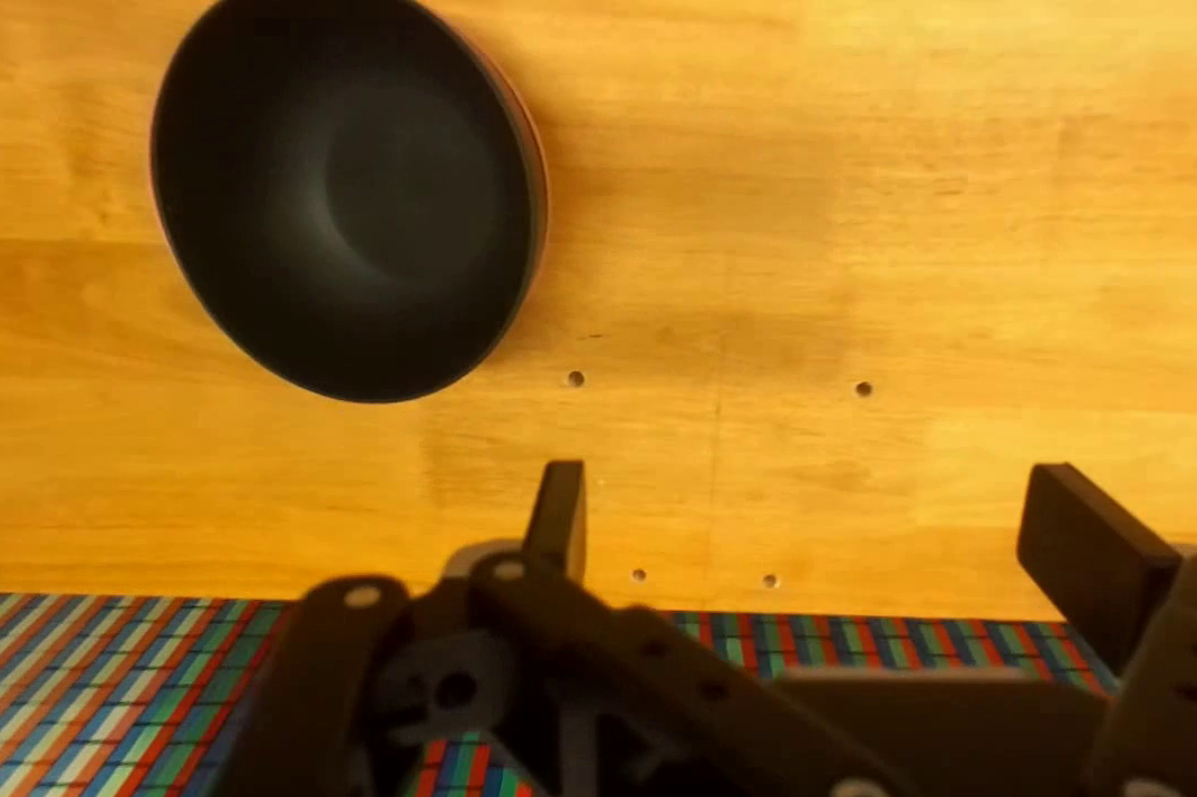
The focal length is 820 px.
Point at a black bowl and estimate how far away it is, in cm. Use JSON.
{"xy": [358, 211], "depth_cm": 41.1}
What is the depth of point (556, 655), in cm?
9.4
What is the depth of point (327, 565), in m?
0.50
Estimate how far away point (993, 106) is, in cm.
39.2
